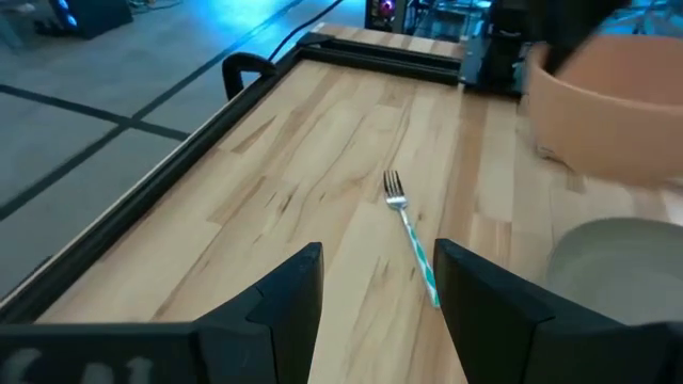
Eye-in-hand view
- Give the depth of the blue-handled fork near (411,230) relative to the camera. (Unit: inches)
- 15.0 inches
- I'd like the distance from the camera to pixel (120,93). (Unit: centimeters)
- 217.5 centimeters
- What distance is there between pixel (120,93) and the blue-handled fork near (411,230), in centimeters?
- 243.9 centimeters
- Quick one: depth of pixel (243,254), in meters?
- 0.361 meters
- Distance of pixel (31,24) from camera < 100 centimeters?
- no
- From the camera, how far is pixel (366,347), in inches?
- 11.7 inches
